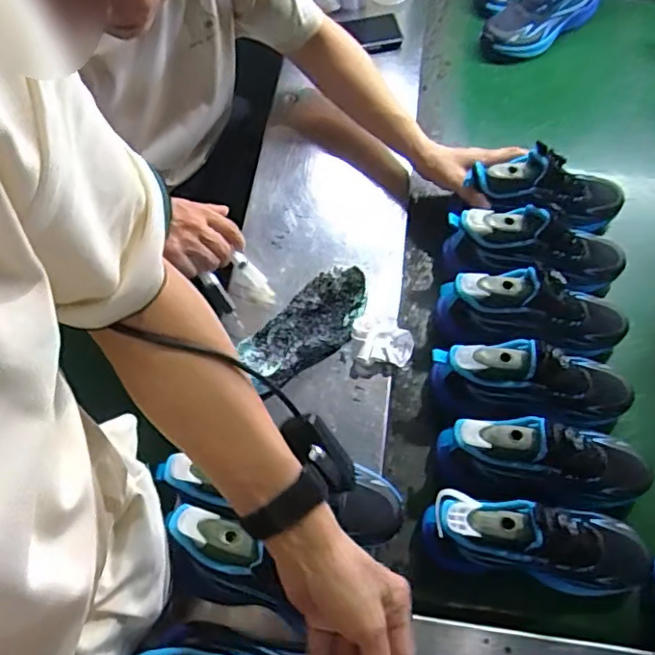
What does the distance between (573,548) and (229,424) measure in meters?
0.419

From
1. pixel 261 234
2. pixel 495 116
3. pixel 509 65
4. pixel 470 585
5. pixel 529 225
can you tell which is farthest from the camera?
pixel 509 65

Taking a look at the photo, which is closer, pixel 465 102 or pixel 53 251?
pixel 53 251

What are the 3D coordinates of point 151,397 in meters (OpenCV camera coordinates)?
(-0.121, 0.048, 0.389)

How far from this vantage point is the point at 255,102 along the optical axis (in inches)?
39.49

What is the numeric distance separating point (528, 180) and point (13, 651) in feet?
2.511

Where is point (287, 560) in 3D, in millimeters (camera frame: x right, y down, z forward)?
(-28, 164, 399)

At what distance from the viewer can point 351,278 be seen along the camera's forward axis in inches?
30.10

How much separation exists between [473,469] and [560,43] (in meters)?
0.921

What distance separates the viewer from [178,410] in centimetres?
38.8

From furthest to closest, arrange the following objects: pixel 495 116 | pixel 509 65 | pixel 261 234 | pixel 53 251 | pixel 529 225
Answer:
1. pixel 509 65
2. pixel 495 116
3. pixel 261 234
4. pixel 529 225
5. pixel 53 251

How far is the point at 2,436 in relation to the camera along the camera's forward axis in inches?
8.40

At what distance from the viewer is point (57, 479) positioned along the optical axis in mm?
286

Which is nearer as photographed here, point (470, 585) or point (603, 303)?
point (470, 585)

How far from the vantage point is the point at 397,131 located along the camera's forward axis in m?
0.846

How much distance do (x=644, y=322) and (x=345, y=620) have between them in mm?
669

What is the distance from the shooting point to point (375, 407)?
0.717 metres

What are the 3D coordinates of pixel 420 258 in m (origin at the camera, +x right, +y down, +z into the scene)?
(0.140, -0.104, 0.850)

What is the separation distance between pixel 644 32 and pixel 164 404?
127.0 centimetres

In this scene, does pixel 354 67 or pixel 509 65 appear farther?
pixel 509 65

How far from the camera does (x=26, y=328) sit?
21.9 centimetres

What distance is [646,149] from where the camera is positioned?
1003 mm

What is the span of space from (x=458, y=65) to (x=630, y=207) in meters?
0.436
